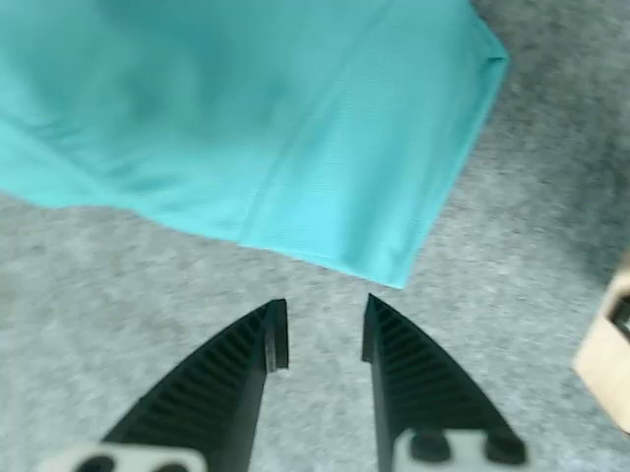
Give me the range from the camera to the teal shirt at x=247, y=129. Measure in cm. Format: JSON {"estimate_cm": 18.9}
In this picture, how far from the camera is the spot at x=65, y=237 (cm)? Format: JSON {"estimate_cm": 21.3}
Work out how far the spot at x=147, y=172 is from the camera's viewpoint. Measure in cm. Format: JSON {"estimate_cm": 19.7}
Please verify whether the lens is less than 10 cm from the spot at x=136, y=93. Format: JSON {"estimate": false}
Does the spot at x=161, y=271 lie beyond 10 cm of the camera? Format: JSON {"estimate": true}
